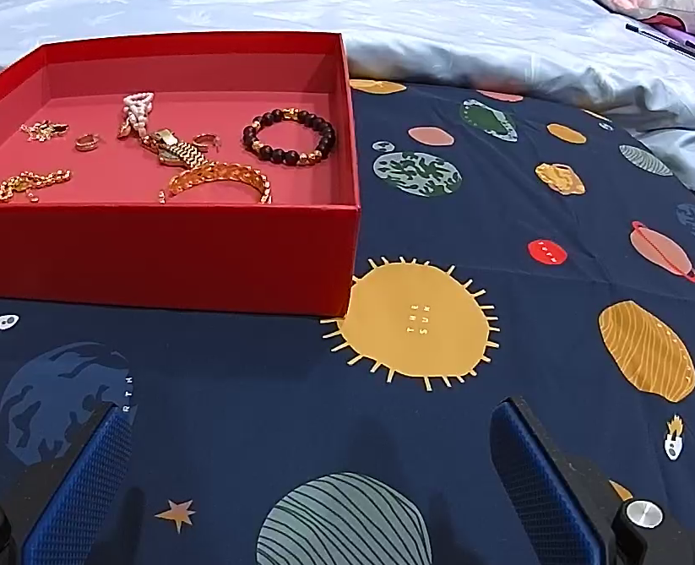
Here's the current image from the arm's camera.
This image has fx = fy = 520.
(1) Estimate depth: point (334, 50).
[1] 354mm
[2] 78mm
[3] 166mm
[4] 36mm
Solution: 1
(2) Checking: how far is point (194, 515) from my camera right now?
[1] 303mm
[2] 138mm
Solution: 2
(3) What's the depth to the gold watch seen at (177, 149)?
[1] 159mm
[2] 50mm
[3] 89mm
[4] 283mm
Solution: 4
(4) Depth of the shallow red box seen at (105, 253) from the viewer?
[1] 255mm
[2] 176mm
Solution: 2
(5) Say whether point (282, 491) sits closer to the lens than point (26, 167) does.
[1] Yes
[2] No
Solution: 1
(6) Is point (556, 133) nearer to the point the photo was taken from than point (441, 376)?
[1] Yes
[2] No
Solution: 2
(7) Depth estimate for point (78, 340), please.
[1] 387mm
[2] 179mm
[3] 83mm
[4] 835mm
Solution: 2
